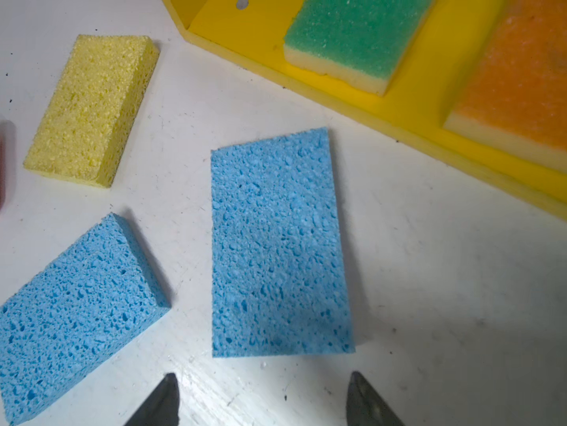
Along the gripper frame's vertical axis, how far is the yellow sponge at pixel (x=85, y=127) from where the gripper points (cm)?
The up/down move of the end effector in its own frame that lines it up with the yellow sponge at pixel (x=85, y=127) is 6.3 centimeters up.
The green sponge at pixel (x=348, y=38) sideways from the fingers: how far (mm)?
For the green sponge at pixel (x=348, y=38): 50 millimeters to the right.
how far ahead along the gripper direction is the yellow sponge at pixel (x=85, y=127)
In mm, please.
The yellow sponge at pixel (x=85, y=127) is 160 millimeters ahead.
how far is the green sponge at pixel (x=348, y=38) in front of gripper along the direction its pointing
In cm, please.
12.0 centimeters.
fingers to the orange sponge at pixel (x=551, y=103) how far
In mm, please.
169 millimeters in a straight line.
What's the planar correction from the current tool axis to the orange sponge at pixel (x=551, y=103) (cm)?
In the gripper's frame, pointing the fingers straight at the orange sponge at pixel (x=551, y=103) calls for a shift of 13.1 centimeters to the right and 8.3 centimeters up.
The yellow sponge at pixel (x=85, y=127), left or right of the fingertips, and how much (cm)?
About 13.7 centimeters to the left.
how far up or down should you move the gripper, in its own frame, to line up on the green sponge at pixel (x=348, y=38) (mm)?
The TCP, moving up or down in the tool frame to center on the green sponge at pixel (x=348, y=38), needs to go 112 millimeters up.
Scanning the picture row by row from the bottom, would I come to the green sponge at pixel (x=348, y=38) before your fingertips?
No.
